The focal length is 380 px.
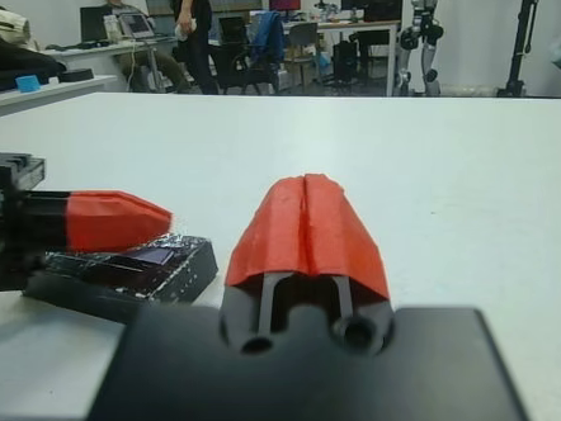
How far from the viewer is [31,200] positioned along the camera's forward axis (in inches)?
7.55

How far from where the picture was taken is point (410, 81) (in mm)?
2164

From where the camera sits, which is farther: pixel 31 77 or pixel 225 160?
pixel 31 77

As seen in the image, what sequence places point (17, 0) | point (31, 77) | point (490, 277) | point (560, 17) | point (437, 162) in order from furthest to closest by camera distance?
point (17, 0) > point (560, 17) > point (31, 77) > point (437, 162) > point (490, 277)

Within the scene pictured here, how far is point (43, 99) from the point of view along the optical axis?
3.060ft

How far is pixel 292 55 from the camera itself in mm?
2581

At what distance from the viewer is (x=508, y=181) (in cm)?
32.1

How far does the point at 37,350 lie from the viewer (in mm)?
198

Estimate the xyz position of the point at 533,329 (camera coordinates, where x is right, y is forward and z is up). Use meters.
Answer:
(0.124, 0.178, -0.058)

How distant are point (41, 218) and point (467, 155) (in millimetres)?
370

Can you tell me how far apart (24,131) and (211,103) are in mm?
301

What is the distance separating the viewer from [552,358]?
0.529 feet

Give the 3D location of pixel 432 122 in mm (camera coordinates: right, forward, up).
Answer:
(206, 505, 119)

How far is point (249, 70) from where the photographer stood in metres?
2.409

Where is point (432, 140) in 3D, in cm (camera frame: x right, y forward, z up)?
(17.7, 43.5, 8.2)

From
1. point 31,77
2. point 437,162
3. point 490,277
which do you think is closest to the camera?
point 490,277

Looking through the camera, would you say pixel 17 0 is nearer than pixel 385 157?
No

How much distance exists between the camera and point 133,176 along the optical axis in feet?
1.343

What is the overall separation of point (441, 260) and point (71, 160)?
436mm

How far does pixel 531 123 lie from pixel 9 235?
536 millimetres

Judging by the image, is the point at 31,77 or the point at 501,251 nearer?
the point at 501,251

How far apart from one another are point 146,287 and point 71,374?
0.051m

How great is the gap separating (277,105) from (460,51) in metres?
1.988
